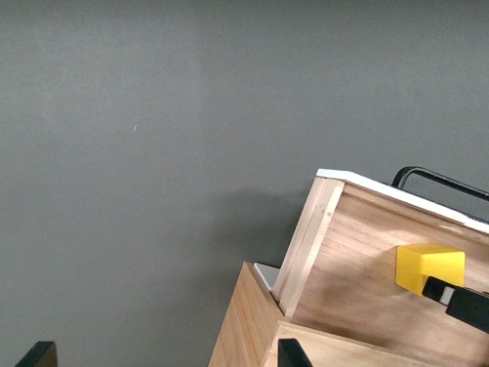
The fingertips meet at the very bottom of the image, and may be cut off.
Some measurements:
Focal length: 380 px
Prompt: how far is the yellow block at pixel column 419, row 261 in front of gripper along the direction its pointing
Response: 25.0 cm

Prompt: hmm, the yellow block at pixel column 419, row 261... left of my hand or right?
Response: right

